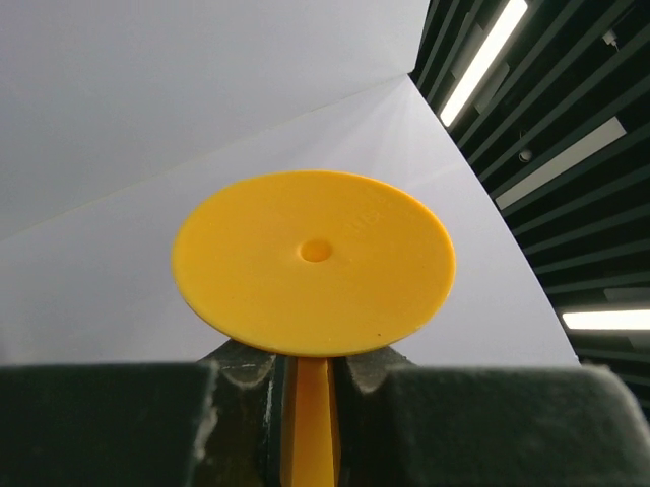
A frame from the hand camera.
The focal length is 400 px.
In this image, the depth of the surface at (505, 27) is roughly two hundred eleven centimetres.
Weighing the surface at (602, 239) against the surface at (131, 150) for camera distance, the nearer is the surface at (131, 150).
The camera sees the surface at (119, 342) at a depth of seventy-five centimetres.
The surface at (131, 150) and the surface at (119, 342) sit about thirty-six centimetres from each other.
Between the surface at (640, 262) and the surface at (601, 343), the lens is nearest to the surface at (640, 262).
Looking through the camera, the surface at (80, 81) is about fifty-four centimetres away.
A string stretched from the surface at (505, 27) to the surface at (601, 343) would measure one hundred ninety-six centimetres.
